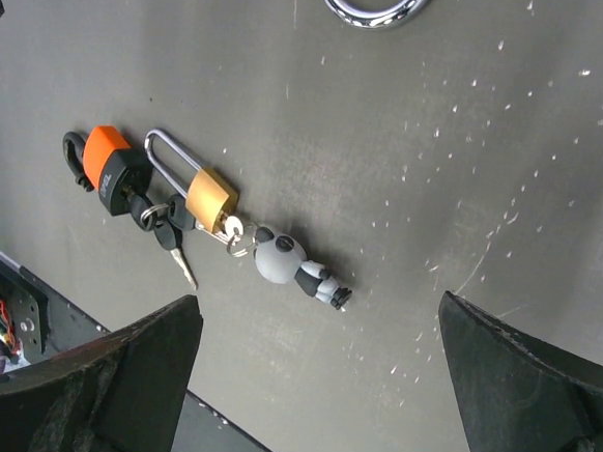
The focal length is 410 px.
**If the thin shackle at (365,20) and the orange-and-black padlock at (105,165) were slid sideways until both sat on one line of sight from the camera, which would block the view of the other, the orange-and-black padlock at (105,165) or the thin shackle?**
the thin shackle

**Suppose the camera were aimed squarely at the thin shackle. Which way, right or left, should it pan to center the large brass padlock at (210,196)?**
left

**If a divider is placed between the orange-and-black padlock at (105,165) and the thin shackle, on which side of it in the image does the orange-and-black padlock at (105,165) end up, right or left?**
left

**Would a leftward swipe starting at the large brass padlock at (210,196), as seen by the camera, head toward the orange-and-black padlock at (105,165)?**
yes

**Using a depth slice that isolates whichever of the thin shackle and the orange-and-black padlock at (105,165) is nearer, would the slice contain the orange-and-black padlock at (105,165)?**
no

